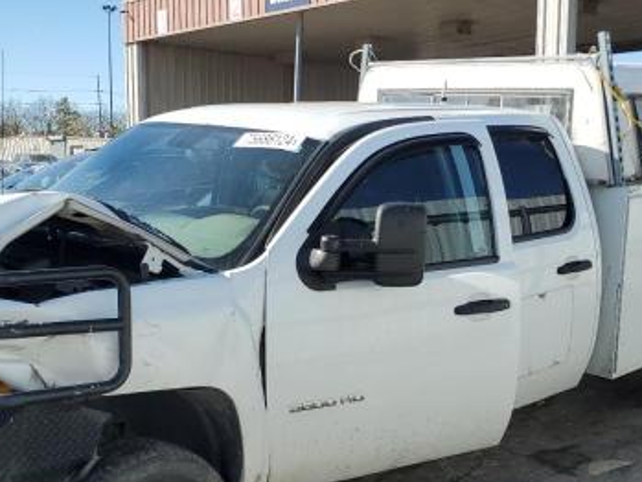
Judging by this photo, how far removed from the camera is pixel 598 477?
16.3 feet

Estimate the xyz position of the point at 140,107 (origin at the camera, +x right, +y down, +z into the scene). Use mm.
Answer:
(-4534, -3347, 22651)

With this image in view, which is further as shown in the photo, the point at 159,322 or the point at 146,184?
the point at 146,184

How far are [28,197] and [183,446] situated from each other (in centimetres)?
109

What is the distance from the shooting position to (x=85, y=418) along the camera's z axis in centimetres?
278

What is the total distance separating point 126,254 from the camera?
11.4ft

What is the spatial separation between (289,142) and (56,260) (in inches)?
41.8

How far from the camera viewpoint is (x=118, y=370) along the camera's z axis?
9.08 ft

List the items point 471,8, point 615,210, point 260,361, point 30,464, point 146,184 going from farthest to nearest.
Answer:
point 471,8 → point 615,210 → point 146,184 → point 260,361 → point 30,464

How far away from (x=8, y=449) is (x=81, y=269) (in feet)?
1.87

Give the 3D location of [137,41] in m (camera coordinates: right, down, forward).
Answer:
(-4.59, -4.97, 22.52)

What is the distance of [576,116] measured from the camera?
5.26m

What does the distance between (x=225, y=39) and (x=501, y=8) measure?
7.49 m

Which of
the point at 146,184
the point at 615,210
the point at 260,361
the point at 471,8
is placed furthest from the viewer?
the point at 471,8

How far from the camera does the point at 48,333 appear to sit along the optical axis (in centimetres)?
263

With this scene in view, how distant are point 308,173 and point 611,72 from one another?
8.07 feet

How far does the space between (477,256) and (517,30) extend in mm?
18185

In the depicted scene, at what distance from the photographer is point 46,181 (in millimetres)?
5304

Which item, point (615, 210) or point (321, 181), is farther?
point (615, 210)

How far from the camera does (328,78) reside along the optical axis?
28827mm

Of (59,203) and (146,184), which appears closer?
(59,203)

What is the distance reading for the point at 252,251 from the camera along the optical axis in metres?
3.30

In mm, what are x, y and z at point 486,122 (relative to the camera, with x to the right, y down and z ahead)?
(788, -565, 4353)
